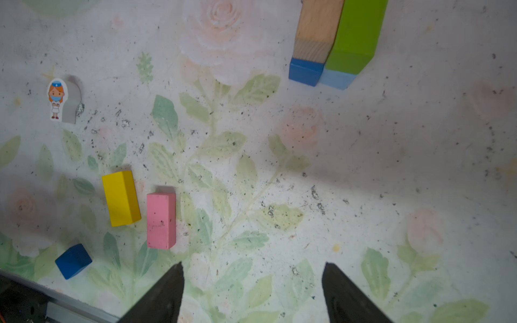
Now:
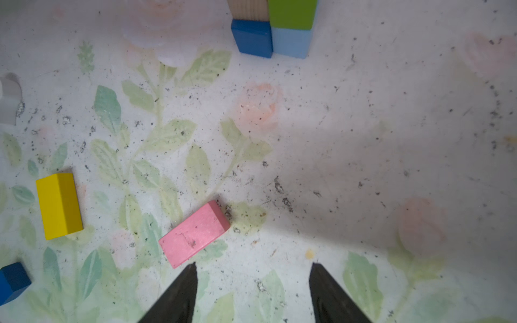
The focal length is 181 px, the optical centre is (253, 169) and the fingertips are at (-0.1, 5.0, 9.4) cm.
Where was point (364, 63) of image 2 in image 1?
[393, 98]
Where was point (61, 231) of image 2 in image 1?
[127, 220]
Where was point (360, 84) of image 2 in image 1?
[388, 115]
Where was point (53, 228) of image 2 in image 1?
[118, 218]
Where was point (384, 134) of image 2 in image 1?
[403, 158]
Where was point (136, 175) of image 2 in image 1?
[191, 176]
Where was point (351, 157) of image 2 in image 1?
[375, 174]
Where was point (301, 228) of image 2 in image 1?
[330, 228]
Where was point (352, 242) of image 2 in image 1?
[370, 240]
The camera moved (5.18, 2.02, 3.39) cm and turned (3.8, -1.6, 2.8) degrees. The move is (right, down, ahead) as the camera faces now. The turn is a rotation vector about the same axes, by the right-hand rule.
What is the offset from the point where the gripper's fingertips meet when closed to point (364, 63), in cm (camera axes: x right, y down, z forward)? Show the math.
Match in image 1: (393, 98)
Lens distortion: small
Corrected for the turn = (393, 98) rotated by (-3.8, 1.6, -2.8) degrees = (394, 103)
Disparity in y = 103 - 63 = 40 px
Pixels from centre = 103 - 169 = -66 px
Depth = (focal length * move down - pixels from centre * move ahead) / disparity = (181 * 2.02 - (-66) * 3.39) / 40 = (365.62 - (-223.74)) / 40 = 589.36 / 40 = 14.7 cm
Right of the camera ≈ 9.0 cm
Down from the camera ≈ -8.1 cm
From the fingertips = (right, down, depth) - fingertips = (9.0, -8.1, 14.7) - (-0.1, 5.0, 9.4) = (9.1, -13.1, 5.3) cm
Between the fingers? no
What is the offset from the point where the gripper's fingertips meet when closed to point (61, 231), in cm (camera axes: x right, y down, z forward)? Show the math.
Match in image 1: (127, 220)
Lens distortion: small
Corrected for the turn = (127, 220) rotated by (-3.8, 1.6, -2.8) degrees = (135, 238)
Disparity in x = 135 - 61 = 74 px
Pixels from centre = 135 - 253 = -118 px
Depth = (focal length * move right - pixels from centre * move ahead) / disparity = (181 * 5.18 - (-118) * 3.39) / 74 = (937.58 - (-400.02)) / 74 = 1337.6 / 74 = 18.1 cm
Right of the camera ≈ -19.3 cm
Down from the camera ≈ 5.7 cm
From the fingertips = (right, down, depth) - fingertips = (-19.3, 5.7, 18.1) - (-0.1, 5.0, 9.4) = (-19.2, 0.7, 8.7) cm
Between the fingers? no
